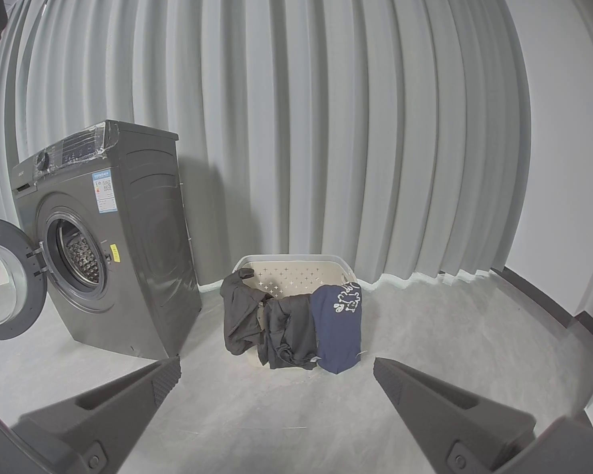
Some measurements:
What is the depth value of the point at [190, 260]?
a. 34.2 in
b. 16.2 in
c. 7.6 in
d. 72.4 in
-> a. 34.2 in
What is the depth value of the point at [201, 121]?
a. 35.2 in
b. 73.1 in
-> a. 35.2 in
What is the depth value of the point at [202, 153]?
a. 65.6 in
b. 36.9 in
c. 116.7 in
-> b. 36.9 in
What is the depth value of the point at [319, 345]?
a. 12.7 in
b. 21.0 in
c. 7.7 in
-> b. 21.0 in
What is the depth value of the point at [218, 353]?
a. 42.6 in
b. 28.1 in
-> b. 28.1 in
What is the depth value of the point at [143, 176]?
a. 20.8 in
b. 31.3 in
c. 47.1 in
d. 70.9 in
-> a. 20.8 in
